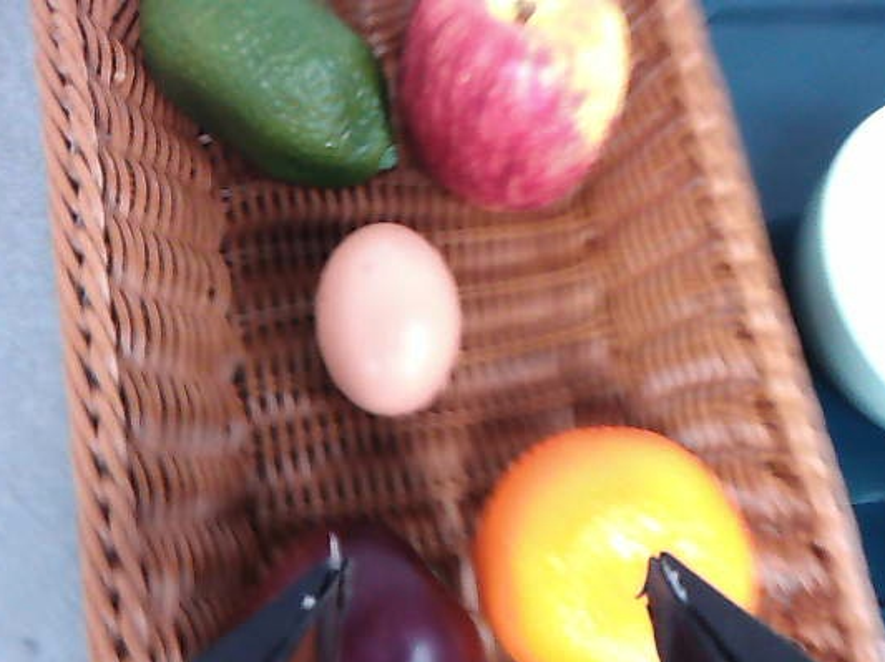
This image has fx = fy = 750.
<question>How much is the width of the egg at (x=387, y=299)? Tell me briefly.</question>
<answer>Best guess: 0.043 meters.</answer>
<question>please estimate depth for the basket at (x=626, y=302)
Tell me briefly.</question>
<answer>0.267 meters from the camera.</answer>
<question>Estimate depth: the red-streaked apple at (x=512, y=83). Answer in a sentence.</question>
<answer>The depth is 0.212 meters.</answer>
